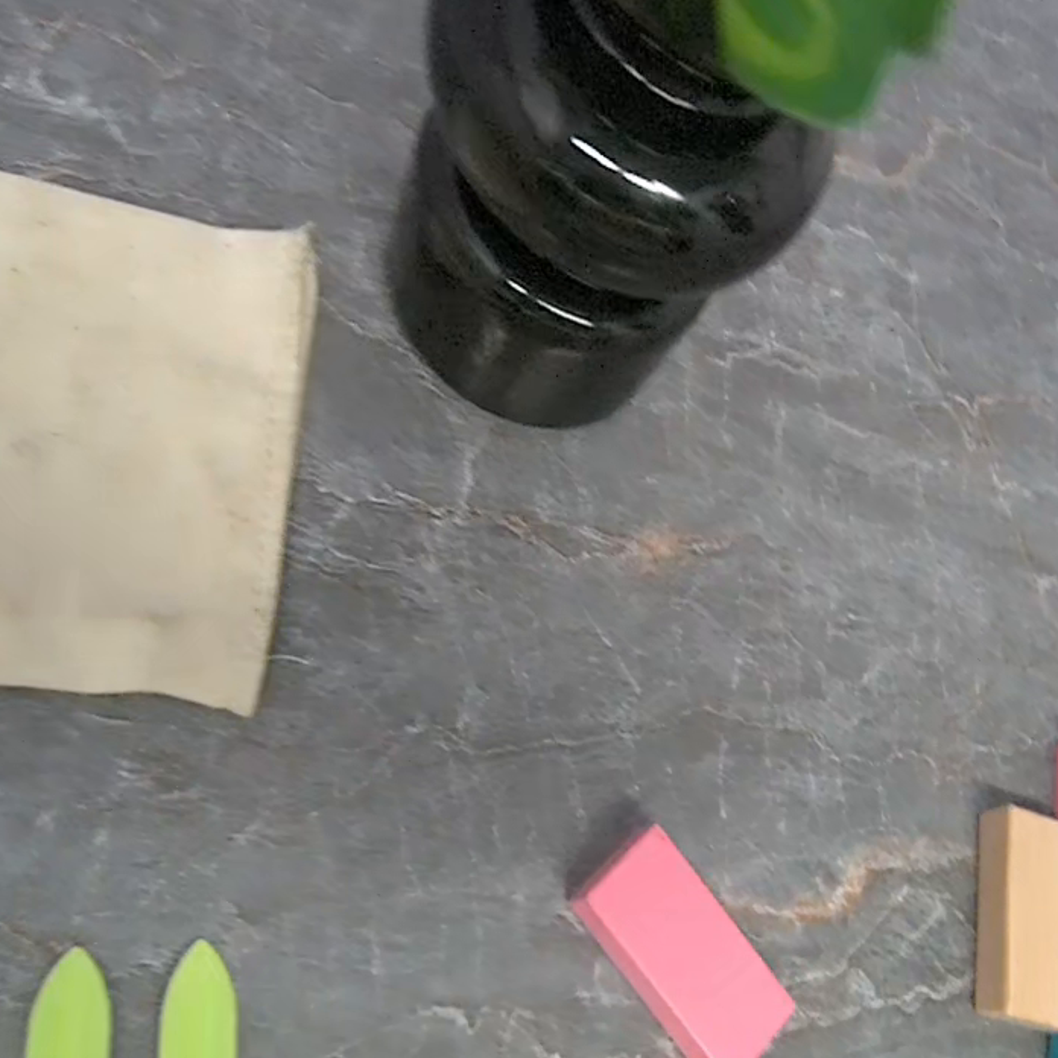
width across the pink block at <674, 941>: 3.1 centimetres
